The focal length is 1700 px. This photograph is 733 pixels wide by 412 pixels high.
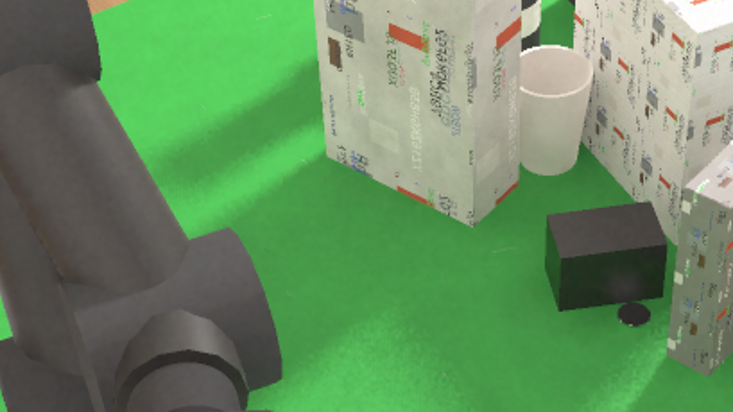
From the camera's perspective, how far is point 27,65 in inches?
37.62

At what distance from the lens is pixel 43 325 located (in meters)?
1.021

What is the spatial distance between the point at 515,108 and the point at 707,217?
23.8 centimetres

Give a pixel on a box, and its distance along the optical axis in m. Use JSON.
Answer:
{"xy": [732, 244], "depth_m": 1.143}

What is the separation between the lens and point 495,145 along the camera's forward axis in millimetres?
1326

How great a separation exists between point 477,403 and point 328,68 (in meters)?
0.307

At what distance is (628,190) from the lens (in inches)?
53.98

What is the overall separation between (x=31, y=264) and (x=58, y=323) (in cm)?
4.1

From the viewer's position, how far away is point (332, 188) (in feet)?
4.578

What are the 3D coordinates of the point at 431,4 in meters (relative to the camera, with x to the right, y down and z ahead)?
(0.046, -0.145, 1.234)

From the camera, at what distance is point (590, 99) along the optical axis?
1381 mm

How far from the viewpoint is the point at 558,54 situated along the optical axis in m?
1.376

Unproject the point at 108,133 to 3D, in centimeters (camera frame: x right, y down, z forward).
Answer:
(-14.8, -4.2, 97.7)

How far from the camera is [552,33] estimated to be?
1.537m

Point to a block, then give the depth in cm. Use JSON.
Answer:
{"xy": [604, 255], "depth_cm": 124.6}
